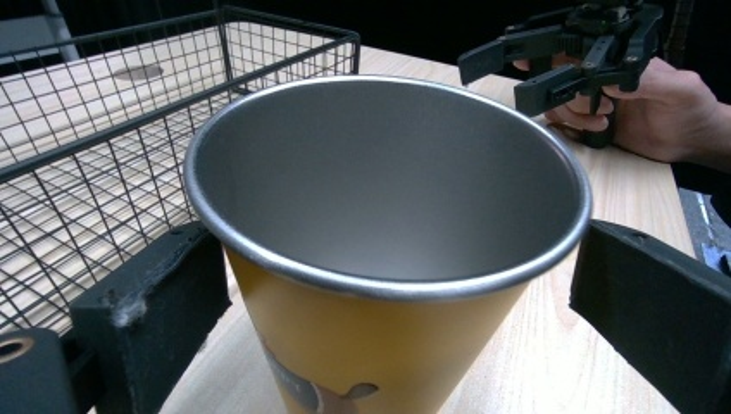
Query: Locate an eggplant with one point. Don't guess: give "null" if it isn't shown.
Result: null
Query: Could you estimate how much farther the spot at pixel x=400, y=225 is from the camera than the spot at pixel x=678, y=273? Give it in inches.
Result: 2.8 inches.
Query: Where in the image do you see the cup, and how far from the camera (in inches)? Don't guess: give "null" if it isn't shown.
Result: x=388, y=225, 5.5 inches
